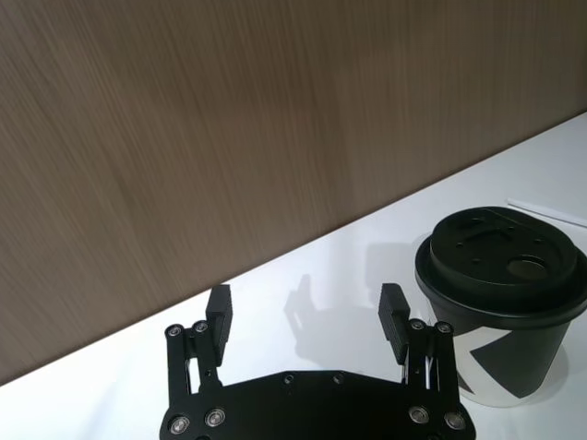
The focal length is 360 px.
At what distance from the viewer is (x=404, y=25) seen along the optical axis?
0.40 meters

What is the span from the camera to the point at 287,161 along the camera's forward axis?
394 mm

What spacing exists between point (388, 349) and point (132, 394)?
0.706 feet

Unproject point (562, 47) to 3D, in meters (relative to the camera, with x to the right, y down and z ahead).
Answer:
(0.393, -0.252, 0.527)

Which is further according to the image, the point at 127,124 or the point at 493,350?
the point at 127,124

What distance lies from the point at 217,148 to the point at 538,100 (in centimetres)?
50.2

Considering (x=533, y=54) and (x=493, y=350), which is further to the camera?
(x=533, y=54)

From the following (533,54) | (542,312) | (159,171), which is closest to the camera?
(542,312)

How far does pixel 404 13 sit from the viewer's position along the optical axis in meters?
0.39

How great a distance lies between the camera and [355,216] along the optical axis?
1.540ft

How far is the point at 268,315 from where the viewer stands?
1.151ft

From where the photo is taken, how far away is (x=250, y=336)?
0.33m

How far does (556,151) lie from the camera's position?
1.691 feet

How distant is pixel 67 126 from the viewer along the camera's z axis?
289 mm

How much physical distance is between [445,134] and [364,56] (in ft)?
0.57

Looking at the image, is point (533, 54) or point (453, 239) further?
point (533, 54)

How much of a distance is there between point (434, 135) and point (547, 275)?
337mm

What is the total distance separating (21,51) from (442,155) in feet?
1.54

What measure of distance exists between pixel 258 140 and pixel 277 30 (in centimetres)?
10.3

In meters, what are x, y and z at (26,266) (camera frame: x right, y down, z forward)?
(-0.233, 0.040, 0.313)

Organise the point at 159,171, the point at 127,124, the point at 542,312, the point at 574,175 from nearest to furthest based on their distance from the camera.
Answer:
the point at 542,312 → the point at 127,124 → the point at 159,171 → the point at 574,175

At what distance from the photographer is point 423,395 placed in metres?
0.11

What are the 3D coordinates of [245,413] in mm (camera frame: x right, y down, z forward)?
(-14, 58, 108)
